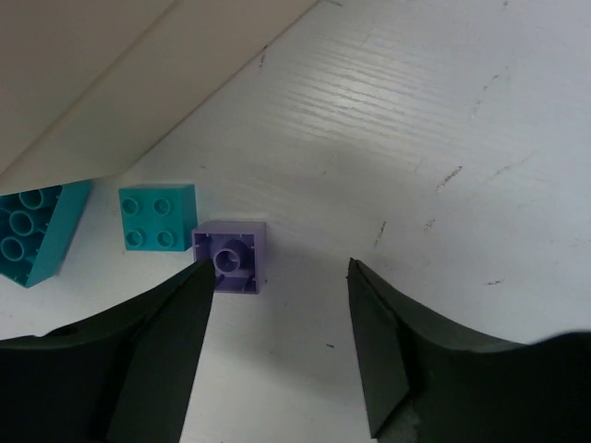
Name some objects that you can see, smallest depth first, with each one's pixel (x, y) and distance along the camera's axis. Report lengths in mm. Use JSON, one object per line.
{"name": "purple toy block", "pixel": [236, 250], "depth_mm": 171}
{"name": "teal toy block", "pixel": [163, 217], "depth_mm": 174}
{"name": "teal toy block", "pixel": [38, 227], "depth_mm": 181}

